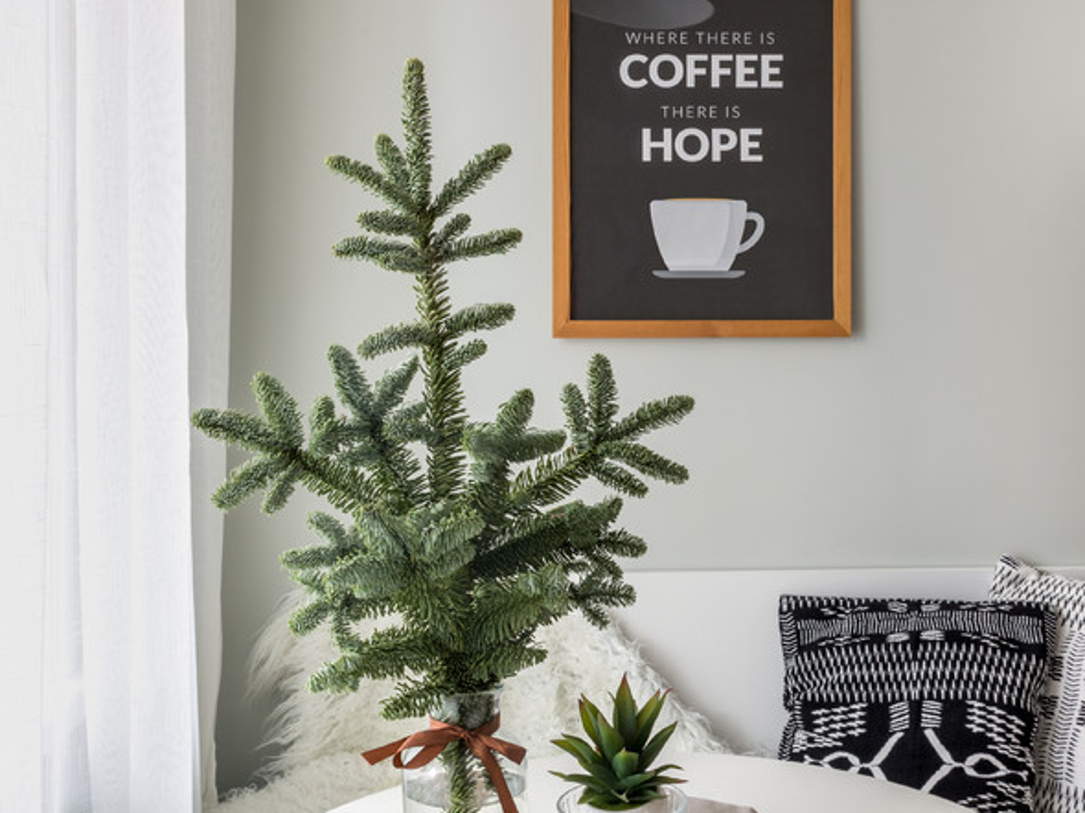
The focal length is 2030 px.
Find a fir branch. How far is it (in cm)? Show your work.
Pixel: (438, 475)
Edge pixels: (411, 61), (466, 685)
Apparent size = sqrt((466 - 411)^2 + (685 - 61)^2) = 626 px
Physical size: about 52.5 cm
Distance = focal length * physical size / apparent size = 2030 * 52.5 / 626 = 170.2 cm
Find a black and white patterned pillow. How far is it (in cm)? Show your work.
Pixel: (918, 692)
Edge pixels: (786, 655), (1032, 725)
Apparent size = sqrt((1032 - 786)^2 + (725 - 655)^2) = 256 px
Physical size: about 33.6 cm
Distance = focal length * physical size / apparent size = 2030 * 33.6 / 256 = 266.4 cm
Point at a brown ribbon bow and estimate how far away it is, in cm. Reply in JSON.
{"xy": [479, 751], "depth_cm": 166.7}
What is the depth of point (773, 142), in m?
2.883
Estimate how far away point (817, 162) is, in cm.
289.1
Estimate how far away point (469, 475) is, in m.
1.729
